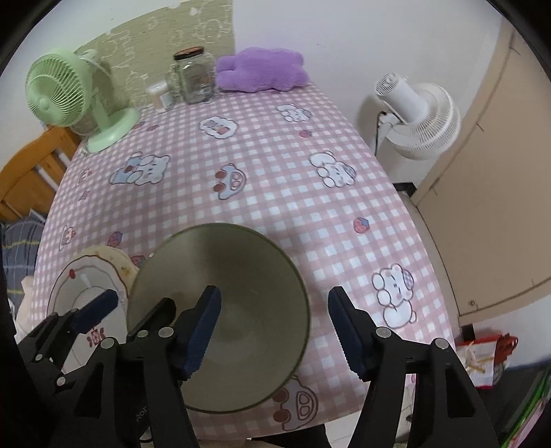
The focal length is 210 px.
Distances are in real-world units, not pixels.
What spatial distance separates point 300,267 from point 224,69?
506mm

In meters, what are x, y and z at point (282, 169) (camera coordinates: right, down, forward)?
(0.013, -0.101, 0.310)

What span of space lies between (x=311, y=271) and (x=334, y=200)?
0.11 metres

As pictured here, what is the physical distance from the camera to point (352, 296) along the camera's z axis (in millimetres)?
226

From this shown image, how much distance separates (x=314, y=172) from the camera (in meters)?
0.31

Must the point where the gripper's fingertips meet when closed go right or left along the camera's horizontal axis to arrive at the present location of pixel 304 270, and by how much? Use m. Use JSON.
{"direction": "right", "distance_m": 0.034}

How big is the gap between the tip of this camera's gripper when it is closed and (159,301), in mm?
86

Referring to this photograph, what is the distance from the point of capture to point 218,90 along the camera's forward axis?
0.45 m

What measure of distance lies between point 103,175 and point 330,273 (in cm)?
45.4

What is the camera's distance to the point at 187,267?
0.486 feet

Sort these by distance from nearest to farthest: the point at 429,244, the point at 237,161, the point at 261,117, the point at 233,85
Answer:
the point at 237,161, the point at 261,117, the point at 233,85, the point at 429,244

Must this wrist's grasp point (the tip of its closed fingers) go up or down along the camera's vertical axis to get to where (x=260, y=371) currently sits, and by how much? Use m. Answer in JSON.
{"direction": "down", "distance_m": 0.048}

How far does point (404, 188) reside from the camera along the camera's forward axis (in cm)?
121.2

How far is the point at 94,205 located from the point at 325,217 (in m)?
0.40

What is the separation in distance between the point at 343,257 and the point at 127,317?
0.23 metres

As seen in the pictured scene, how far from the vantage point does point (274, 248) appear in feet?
0.44

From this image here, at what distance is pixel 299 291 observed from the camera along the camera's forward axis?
121 millimetres

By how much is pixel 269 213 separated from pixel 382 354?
229 millimetres

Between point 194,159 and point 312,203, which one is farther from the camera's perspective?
point 194,159

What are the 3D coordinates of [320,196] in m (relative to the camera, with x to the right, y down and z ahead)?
(0.065, -0.055, 0.288)

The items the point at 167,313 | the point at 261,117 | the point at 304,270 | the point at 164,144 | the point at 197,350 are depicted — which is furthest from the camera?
the point at 261,117

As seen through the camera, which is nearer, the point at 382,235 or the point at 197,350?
the point at 197,350

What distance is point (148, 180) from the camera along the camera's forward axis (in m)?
0.30

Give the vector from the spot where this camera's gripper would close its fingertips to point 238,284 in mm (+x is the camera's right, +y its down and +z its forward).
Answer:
(-26, -3, 18)

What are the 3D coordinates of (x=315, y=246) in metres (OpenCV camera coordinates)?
(0.050, 0.012, 0.253)

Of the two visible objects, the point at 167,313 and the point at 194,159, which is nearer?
the point at 167,313

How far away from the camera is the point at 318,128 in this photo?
0.36 meters
